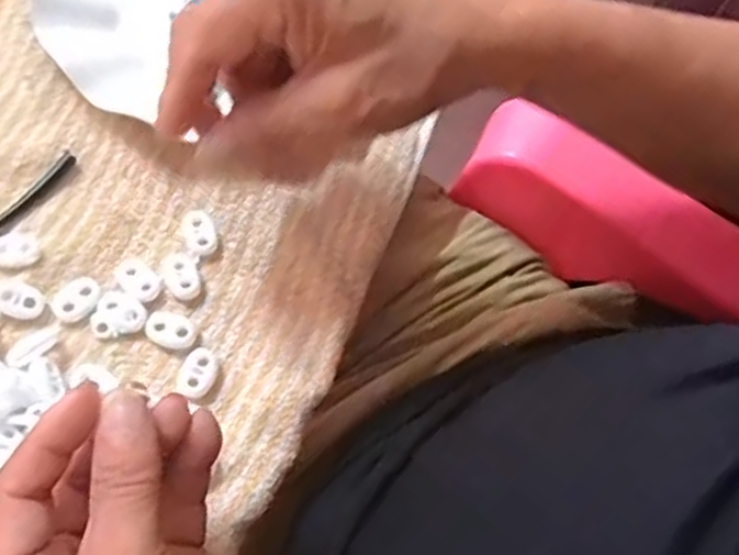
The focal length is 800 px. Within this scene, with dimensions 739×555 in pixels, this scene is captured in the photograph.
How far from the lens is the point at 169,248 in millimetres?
370

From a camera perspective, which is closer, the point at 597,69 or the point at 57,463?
the point at 57,463

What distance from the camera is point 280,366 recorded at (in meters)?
0.358

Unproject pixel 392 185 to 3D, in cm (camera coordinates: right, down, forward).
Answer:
(1.1, -4.7, 41.0)

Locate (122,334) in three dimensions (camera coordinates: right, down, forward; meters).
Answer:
(-0.110, 0.025, 0.349)

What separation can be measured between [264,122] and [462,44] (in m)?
0.079

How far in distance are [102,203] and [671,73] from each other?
0.858ft

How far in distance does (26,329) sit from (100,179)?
81 millimetres

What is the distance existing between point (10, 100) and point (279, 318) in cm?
17.5

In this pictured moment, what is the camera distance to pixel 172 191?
385mm

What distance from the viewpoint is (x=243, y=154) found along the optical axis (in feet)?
1.023

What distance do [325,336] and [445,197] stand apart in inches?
5.62

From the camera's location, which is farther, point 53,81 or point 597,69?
point 53,81

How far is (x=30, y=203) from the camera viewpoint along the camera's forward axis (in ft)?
1.203

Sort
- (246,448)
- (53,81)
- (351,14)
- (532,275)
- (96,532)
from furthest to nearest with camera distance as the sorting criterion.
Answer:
1. (532,275)
2. (53,81)
3. (246,448)
4. (351,14)
5. (96,532)

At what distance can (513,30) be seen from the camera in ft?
1.004

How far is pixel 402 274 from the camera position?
1.437 feet

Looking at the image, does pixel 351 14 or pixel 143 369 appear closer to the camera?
pixel 351 14

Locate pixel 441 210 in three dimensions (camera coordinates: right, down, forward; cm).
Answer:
(4.0, -3.8, 45.7)

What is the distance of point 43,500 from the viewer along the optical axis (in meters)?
0.256

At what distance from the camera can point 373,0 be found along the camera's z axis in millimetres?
283

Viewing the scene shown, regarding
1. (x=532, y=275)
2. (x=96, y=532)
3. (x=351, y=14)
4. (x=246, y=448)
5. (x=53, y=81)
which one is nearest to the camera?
(x=96, y=532)
